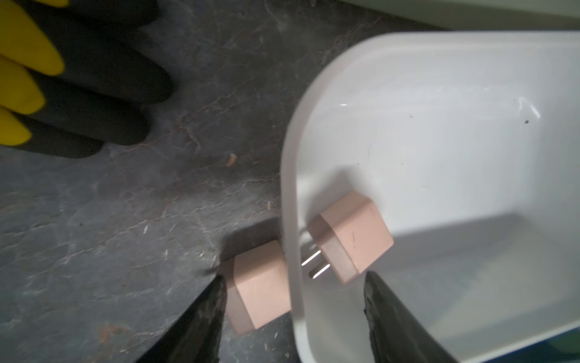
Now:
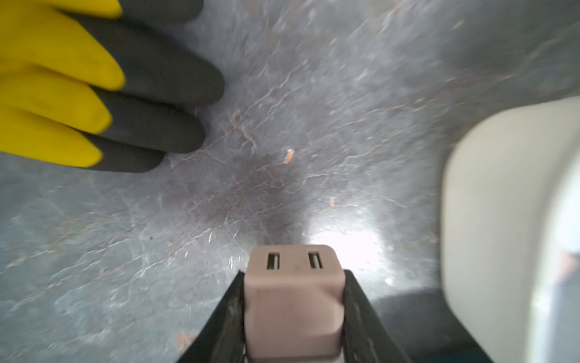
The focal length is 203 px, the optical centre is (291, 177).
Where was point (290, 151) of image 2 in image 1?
[233, 155]
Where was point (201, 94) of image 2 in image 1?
[146, 93]
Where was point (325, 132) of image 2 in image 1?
[266, 143]
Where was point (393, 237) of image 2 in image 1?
hidden
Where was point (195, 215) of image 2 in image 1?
[131, 206]
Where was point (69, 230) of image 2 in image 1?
out of view
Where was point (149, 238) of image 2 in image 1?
[79, 224]
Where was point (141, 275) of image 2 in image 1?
[65, 262]
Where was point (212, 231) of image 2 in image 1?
[148, 223]
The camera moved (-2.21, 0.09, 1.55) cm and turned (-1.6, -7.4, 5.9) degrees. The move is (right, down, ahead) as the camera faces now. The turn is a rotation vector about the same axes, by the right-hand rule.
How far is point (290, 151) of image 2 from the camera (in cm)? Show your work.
Same point in image 1: (233, 155)
Lens distortion: small
With the camera's turn undone = (233, 155) rotated by (1.6, 7.4, -5.9) degrees = (258, 155)
Shift in x = 258 − 290 = -32 px
Pixels from centre = 258 − 291 = -33 px
Depth = (focal length × move right − pixels from centre × move ahead) ÷ shift = (203 × (-2.21) − (-33) × 1.55) ÷ (-32) = (-448.63 − (-51.15)) ÷ (-32) = -397.48 ÷ (-32) = 12.4 cm
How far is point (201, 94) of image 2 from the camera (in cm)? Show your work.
Same point in image 1: (146, 93)
Lens distortion: small
With the camera's turn undone = (146, 93) rotated by (1.6, 7.4, -5.9) degrees = (174, 106)
Shift in x = 174 − 201 = -27 px
Pixels from centre = 174 − 291 = -117 px
Depth = (focal length × move right − pixels from centre × move ahead) ÷ shift = (203 × (-2.21) − (-117) × 1.55) ÷ (-27) = (-448.63 − (-181.35)) ÷ (-27) = -267.28 ÷ (-27) = 9.9 cm
